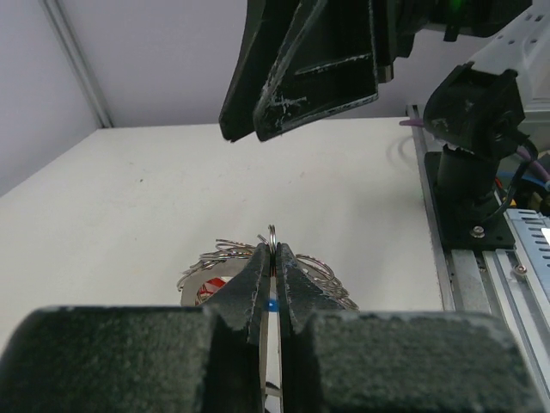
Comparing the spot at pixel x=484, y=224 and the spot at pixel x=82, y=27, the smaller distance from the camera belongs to the spot at pixel x=484, y=224.
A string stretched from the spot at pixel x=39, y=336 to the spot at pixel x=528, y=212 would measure 0.475 m.
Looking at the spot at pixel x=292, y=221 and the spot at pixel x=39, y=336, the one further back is the spot at pixel x=292, y=221.
